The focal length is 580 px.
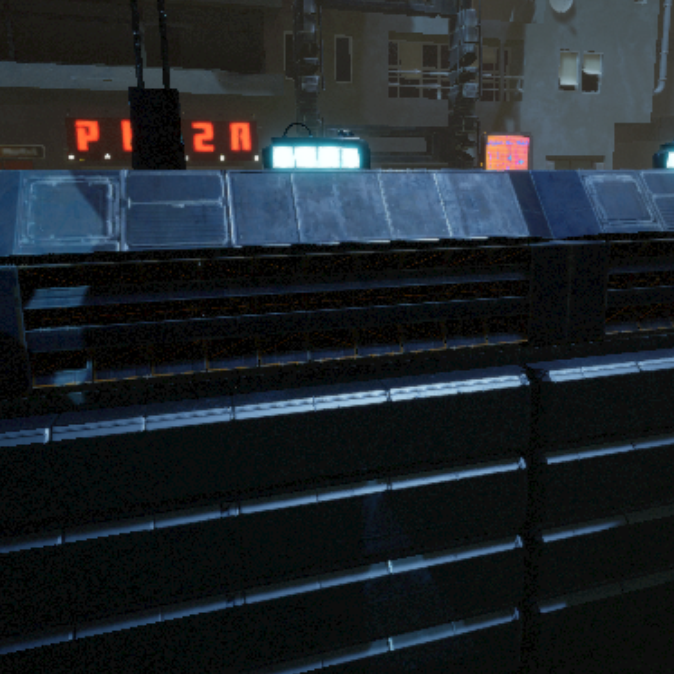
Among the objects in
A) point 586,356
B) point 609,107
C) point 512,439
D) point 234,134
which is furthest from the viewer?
point 609,107

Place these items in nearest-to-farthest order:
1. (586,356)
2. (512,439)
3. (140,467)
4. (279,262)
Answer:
(140,467), (279,262), (512,439), (586,356)

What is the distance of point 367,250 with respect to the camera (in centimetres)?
588

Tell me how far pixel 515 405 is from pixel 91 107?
47.8 feet

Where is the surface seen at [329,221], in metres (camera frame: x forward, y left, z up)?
(5.84, 0.06, 1.19)

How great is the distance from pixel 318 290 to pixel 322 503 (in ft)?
6.87

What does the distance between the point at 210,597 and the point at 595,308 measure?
5123 mm

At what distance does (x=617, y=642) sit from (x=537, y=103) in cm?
1643

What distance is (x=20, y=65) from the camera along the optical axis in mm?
12559

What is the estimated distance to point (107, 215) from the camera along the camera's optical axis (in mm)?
5454

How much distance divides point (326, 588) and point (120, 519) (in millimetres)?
2127

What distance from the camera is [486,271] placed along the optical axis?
20.2ft

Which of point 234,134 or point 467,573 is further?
point 234,134

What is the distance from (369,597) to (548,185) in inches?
201

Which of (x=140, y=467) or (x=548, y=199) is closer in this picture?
(x=140, y=467)

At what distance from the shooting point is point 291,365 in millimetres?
6079

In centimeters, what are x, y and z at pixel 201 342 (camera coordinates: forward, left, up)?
(574, 129, -4)

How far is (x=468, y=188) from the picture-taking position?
634 cm

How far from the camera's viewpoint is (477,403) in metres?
5.96

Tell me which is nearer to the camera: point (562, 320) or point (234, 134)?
point (562, 320)

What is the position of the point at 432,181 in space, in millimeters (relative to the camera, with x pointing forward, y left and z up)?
(6291, -1084, 1743)

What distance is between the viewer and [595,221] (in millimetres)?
6485

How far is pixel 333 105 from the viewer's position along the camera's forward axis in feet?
55.8
